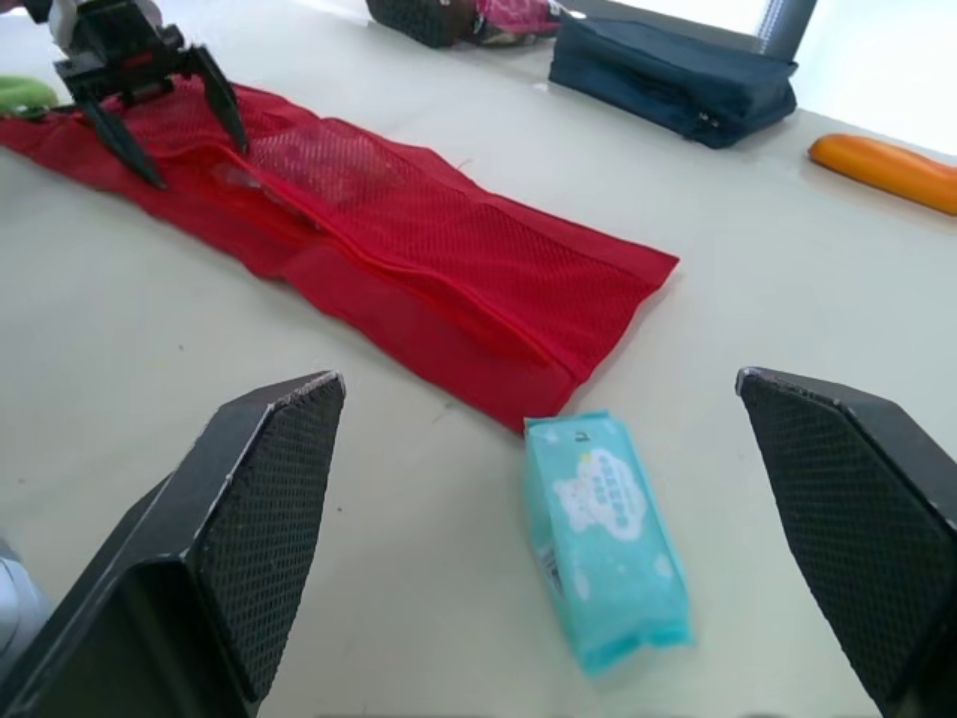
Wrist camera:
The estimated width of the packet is 4.8cm.
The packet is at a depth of 20.4cm.
